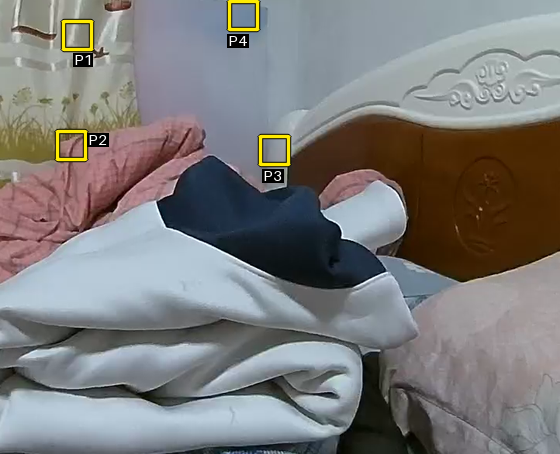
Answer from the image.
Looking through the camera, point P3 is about 5ft away.
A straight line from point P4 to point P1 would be 2ft long.
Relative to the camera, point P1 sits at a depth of 4ft.
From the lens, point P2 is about 3ft away.
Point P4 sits 5ft from the camera.
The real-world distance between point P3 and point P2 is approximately 2ft.
